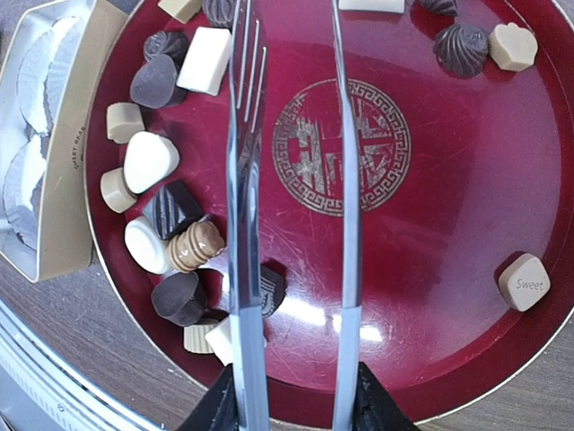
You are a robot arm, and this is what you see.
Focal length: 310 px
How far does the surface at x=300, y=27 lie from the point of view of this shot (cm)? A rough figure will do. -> 15 centimetres.
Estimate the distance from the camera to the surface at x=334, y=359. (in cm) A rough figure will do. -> 16 centimetres.
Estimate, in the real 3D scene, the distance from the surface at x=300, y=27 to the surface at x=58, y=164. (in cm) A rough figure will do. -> 16 centimetres.
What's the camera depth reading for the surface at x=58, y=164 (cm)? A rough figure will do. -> 14 centimetres.
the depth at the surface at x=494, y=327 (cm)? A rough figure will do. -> 14 centimetres.
